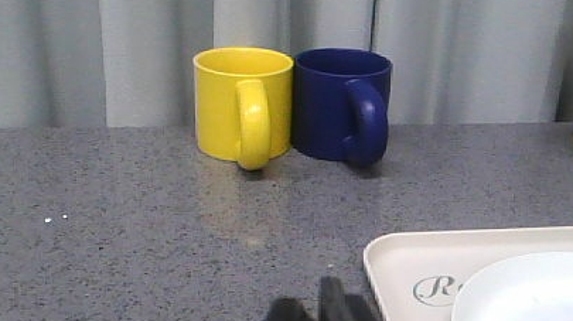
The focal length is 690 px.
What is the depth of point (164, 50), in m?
0.66
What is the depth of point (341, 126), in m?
0.61
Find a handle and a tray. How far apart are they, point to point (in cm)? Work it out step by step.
Handle: pixel (252, 153), depth ~ 57.4 cm
Tray: pixel (416, 269), depth ~ 47.0 cm
Gap in the image plane ~ 14.7 cm
Depth gap = 57.4 - 47.0 = 10.4 cm
Distance = sqrt(gap in the image plane**2 + depth gap**2) = sqrt(14.7**2 + 10.4**2) = 18.0 cm
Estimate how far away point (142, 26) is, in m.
0.64
